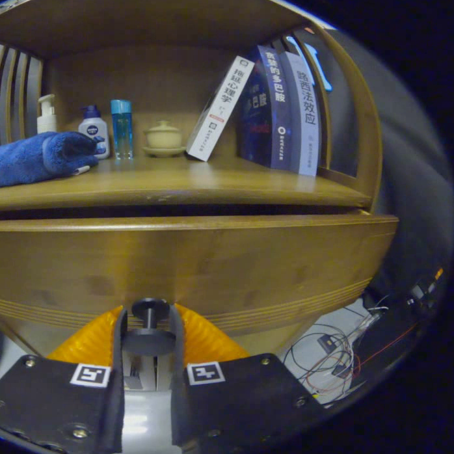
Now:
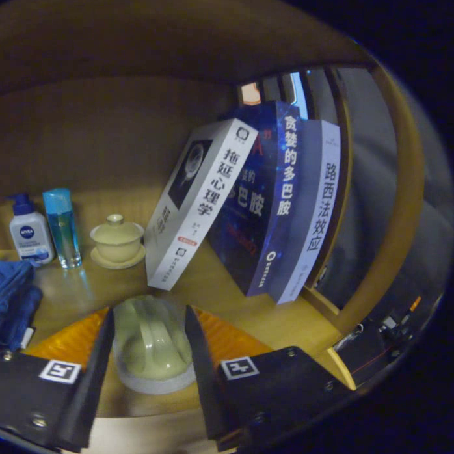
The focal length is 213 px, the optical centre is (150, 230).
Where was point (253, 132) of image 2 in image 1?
[251, 63]
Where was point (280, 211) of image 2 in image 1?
[277, 99]
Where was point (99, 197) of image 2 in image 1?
[151, 116]
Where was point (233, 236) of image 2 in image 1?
[255, 131]
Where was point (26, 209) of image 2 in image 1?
[94, 114]
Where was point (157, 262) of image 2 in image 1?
[194, 135]
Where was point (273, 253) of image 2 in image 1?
[282, 128]
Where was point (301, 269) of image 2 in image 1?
[308, 139]
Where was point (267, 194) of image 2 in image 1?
[266, 90]
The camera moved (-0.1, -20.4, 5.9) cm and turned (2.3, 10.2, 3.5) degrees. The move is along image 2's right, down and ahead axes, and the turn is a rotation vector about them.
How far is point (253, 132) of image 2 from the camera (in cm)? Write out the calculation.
Same point in image 1: (251, 63)
Lens distortion: too large to triangulate
Depth ≈ 18.9 cm
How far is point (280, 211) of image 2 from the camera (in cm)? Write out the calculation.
Same point in image 1: (277, 99)
Lens distortion: too large to triangulate
Depth ≈ 19.3 cm
